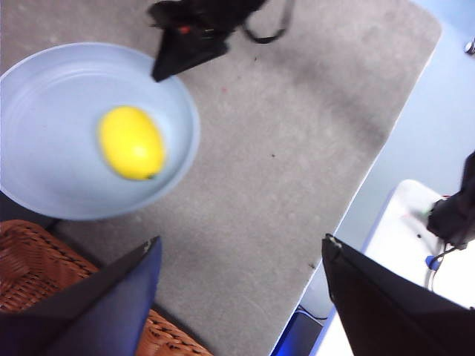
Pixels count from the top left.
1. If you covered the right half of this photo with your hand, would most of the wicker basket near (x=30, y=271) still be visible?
Yes.
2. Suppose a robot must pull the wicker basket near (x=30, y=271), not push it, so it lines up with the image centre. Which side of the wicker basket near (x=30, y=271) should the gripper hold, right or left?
Right.
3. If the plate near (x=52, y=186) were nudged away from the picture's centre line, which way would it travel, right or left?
Left.
